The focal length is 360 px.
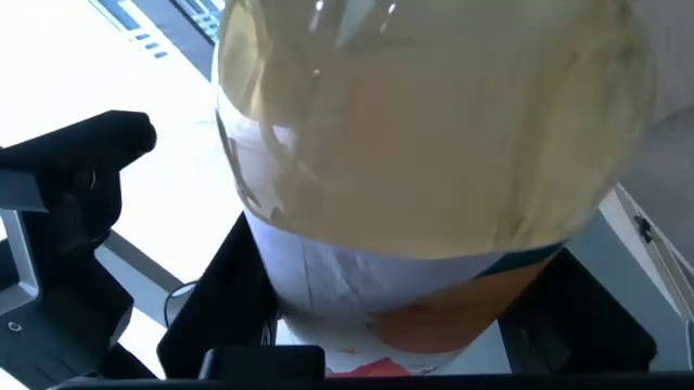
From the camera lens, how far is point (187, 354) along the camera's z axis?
0.067 m

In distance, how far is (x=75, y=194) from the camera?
156 millimetres

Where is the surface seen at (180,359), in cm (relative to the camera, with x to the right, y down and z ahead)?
(-3.1, 3.2, 6.6)

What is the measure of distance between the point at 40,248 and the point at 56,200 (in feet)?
0.103

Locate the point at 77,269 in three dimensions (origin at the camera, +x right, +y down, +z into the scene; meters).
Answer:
(-0.140, 0.040, 0.183)

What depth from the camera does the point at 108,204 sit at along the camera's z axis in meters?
0.179

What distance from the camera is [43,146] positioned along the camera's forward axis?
5.67 inches

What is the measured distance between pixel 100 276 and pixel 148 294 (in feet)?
1.258

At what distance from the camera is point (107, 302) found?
193mm

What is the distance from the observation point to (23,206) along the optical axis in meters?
0.142

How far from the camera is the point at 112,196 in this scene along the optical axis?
7.08 inches

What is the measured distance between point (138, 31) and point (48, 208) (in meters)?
1.038

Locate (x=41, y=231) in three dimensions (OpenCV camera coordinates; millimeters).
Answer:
(-137, 18, 158)

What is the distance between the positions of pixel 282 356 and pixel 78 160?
0.148 m

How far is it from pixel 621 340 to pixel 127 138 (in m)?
0.209

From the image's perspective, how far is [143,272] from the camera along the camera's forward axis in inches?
20.22

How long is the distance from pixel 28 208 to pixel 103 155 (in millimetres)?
38

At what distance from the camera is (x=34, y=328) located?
7.01 inches
